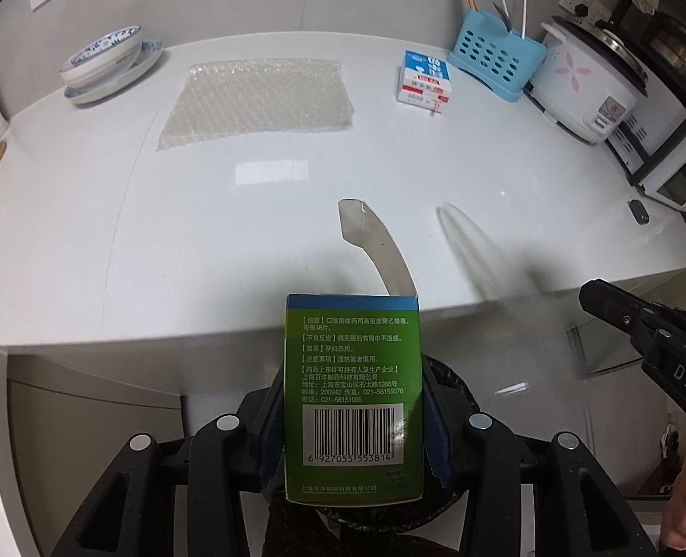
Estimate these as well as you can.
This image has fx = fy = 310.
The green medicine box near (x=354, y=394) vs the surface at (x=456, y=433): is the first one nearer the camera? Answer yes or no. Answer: No
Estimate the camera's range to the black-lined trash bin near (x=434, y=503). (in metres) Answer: I'd estimate 0.353m.
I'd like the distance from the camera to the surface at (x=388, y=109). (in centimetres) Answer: That's 34.3cm.
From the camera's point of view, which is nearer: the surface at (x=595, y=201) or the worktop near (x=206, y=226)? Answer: The closer one is the worktop near (x=206, y=226).
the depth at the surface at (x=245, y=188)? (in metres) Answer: About 0.260m from the camera.
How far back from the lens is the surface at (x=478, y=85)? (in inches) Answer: Close to 17.3in.
